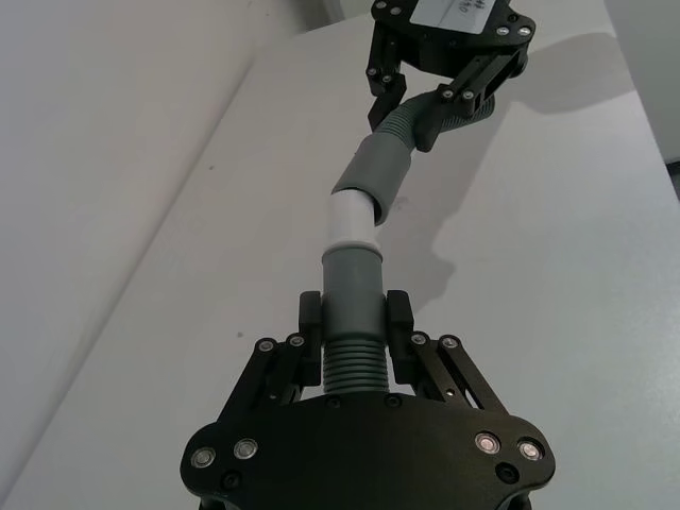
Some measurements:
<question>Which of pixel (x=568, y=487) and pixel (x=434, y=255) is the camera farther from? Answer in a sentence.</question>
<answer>Pixel (x=434, y=255) is the more distant one.</answer>
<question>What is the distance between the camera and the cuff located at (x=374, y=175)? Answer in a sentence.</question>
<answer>It's 7.6 in away.</answer>
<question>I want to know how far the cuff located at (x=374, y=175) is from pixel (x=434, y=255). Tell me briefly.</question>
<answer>Around 6.4 in, point to point.</answer>
